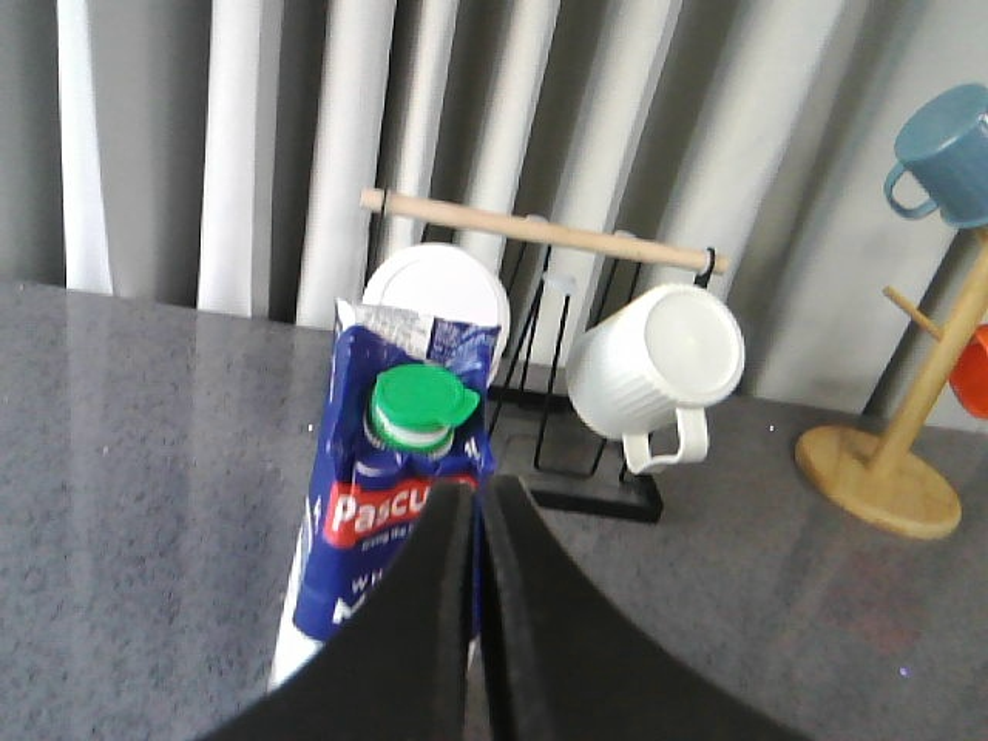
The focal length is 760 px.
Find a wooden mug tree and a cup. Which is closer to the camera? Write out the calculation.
Wooden mug tree: at (866, 471), depth ≈ 62.7 cm
Cup: at (646, 371), depth ≈ 43.3 cm
Compare the depths: 43.3 < 62.7
Closer: cup
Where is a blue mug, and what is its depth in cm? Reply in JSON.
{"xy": [942, 145], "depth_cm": 49.3}
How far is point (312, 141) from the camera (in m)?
0.625
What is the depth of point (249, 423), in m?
0.530
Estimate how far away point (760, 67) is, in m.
0.577
